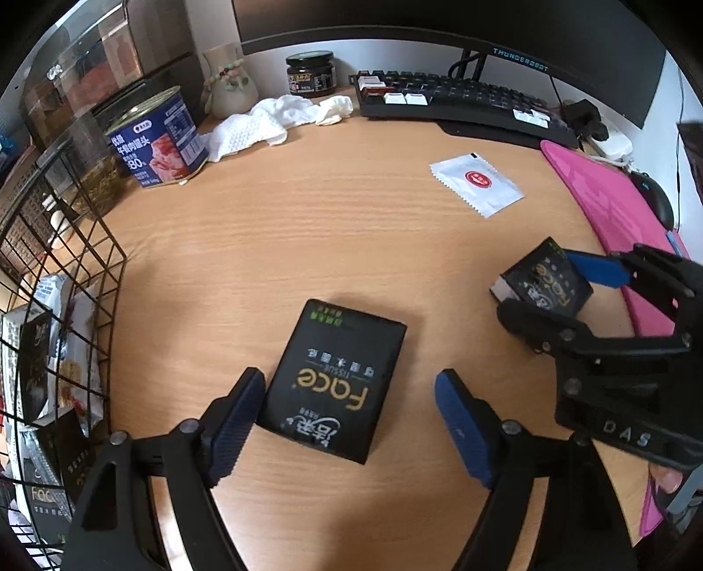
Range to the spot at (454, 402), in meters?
0.089
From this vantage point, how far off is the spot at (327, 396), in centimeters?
9.8
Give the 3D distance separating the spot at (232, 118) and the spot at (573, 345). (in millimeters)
307
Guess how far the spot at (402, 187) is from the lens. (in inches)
7.1
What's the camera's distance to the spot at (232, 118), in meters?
0.203
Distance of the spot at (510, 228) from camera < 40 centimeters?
yes
